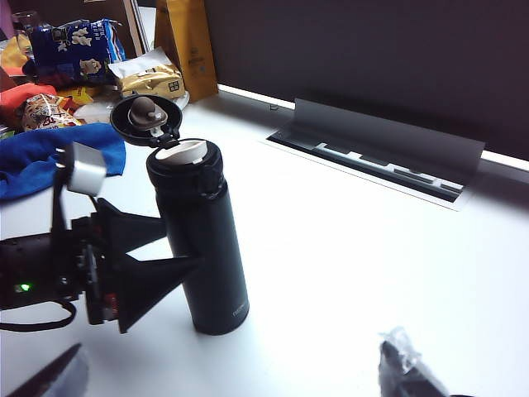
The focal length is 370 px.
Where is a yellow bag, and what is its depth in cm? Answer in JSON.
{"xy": [186, 50], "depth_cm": 89.7}
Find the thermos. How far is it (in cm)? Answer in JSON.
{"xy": [211, 248], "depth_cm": 33.2}
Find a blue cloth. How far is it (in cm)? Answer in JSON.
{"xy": [50, 161], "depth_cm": 71.7}
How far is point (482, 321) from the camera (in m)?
0.387
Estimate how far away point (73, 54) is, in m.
0.867
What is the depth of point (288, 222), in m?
0.540
